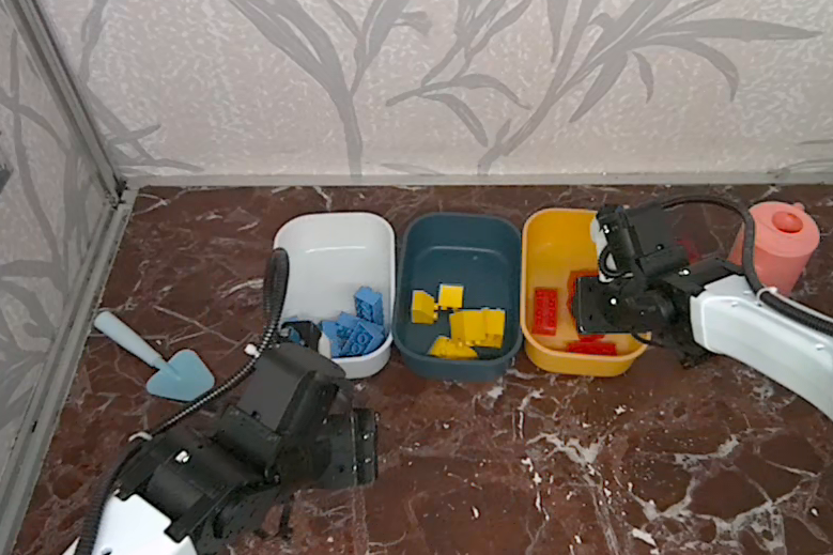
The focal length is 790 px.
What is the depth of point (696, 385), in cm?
100.2
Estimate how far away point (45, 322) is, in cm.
109.1
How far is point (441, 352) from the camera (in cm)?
100.9
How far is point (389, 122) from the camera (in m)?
1.188
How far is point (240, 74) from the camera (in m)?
1.122
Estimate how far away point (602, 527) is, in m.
0.891
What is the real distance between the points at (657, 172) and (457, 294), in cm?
44.0
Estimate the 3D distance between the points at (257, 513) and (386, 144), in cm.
75.6
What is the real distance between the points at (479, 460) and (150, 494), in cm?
49.2
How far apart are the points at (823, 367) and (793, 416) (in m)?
0.462
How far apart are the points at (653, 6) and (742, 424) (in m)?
0.553
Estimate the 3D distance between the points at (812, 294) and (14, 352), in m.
1.071
